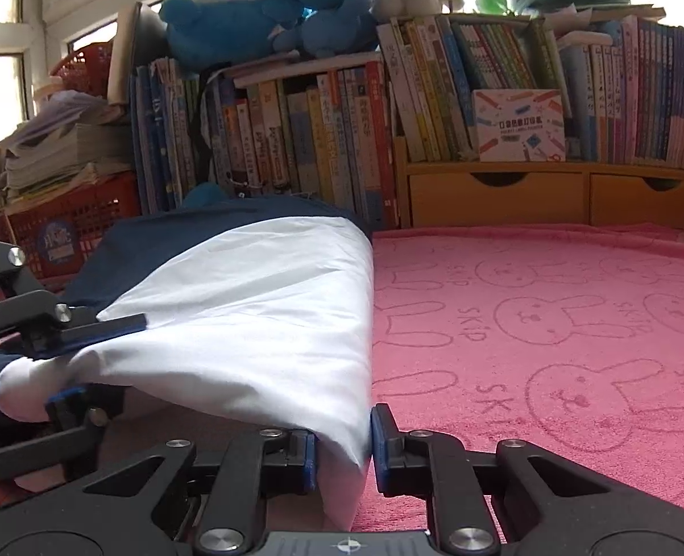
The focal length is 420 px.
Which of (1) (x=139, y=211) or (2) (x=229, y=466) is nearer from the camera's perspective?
(2) (x=229, y=466)

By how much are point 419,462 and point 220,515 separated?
4.8cm

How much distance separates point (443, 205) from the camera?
1.700 feet

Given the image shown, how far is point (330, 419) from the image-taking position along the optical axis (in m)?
0.116

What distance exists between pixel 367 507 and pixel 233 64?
22.43 inches

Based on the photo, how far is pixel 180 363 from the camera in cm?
12.4

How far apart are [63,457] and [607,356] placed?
28.8 centimetres

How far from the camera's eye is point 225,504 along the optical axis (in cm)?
6.2

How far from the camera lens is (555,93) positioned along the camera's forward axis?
1.487 feet

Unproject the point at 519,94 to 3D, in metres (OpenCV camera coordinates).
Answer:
(0.220, -0.234, 0.466)

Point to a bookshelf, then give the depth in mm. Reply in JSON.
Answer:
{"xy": [316, 139], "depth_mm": 564}

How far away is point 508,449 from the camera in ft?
0.270

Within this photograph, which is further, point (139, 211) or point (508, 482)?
point (139, 211)

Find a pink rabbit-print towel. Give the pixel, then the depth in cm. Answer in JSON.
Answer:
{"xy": [567, 349], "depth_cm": 24.4}

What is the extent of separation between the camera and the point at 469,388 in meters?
0.223

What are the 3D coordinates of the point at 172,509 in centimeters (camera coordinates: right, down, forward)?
(-3.2, 4.2, 6.6)

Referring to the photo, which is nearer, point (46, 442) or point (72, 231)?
point (46, 442)

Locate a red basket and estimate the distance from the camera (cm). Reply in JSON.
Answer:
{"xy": [55, 230], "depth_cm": 58.0}

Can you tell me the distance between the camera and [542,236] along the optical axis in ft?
1.536

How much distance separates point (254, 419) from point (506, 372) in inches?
6.68
